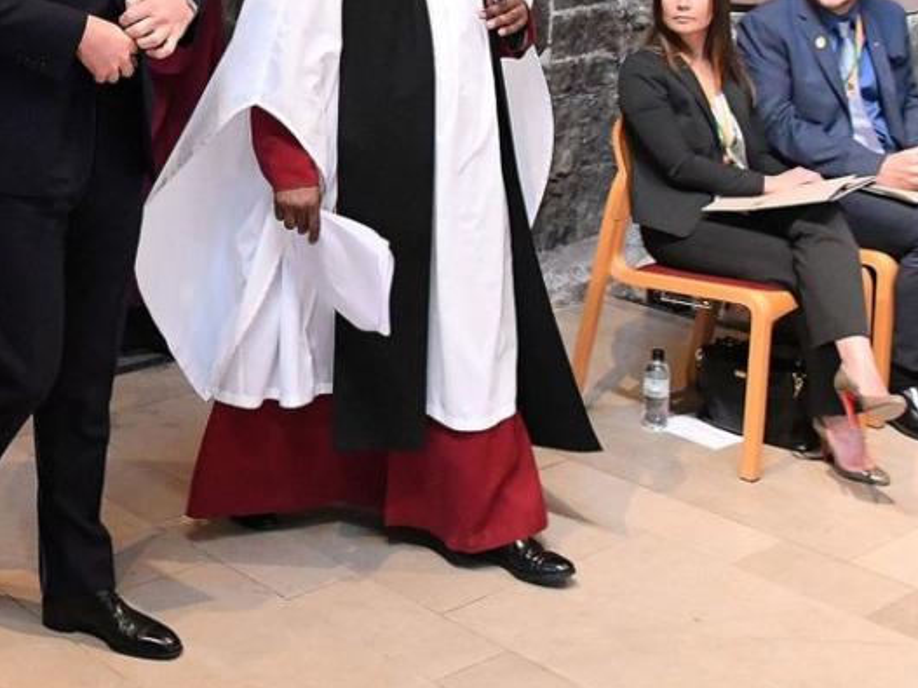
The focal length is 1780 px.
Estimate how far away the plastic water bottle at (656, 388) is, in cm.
418.4
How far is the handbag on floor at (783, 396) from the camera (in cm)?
418.0
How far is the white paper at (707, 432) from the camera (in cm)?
416.8
